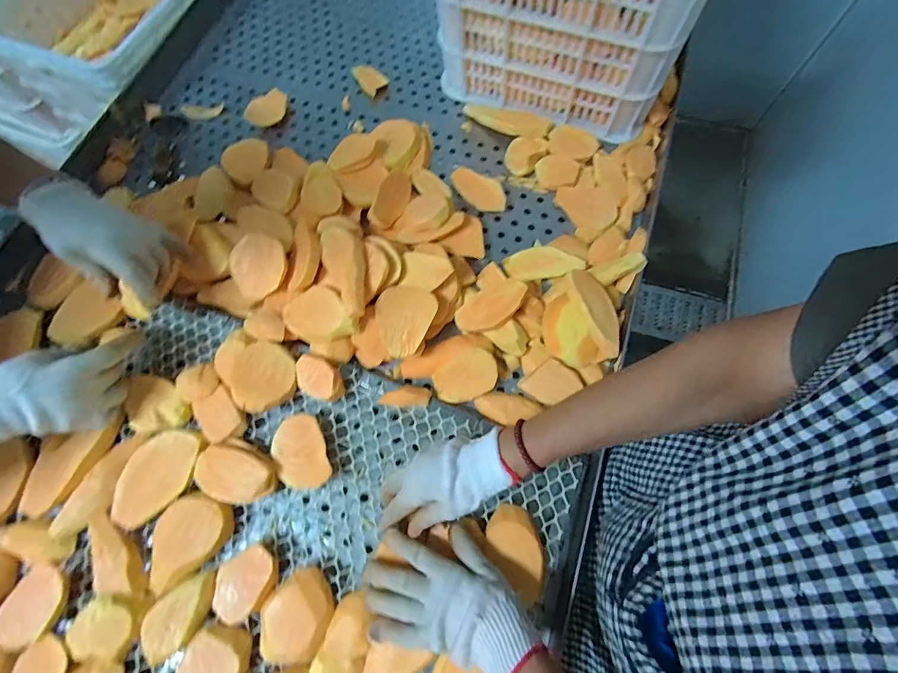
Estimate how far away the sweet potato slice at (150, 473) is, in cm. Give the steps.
Edges: (111, 519), (197, 434)
Real size ≈ 14.7 cm
Apparent size = √((197 − 111)² + (519 − 434)²) = 121 px
Focal length ≈ 420 px
Depth = focal length × real size / apparent size = 420 × 14.7 / 121 = 51.0 cm
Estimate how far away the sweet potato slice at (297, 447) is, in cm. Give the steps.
Edges: (299, 413), (299, 490)
Real size ≈ 9.5 cm
Apparent size = 490 − 413 = 77 px
Depth = focal length × real size / apparent size = 420 × 9.5 / 77 = 51.8 cm
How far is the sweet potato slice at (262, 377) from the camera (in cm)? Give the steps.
Edges: (259, 341), (259, 412)
Real size ≈ 9.1 cm
Apparent size = 412 − 341 = 71 px
Depth = focal length × real size / apparent size = 420 × 9.1 / 71 = 53.8 cm
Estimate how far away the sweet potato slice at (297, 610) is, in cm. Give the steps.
Edges: (313, 566), (277, 665)
Real size ≈ 11.5 cm
Apparent size = √((313 − 277)² + (665 − 566)²) = 105 px
Depth = focal length × real size / apparent size = 420 × 11.5 / 105 = 46.0 cm
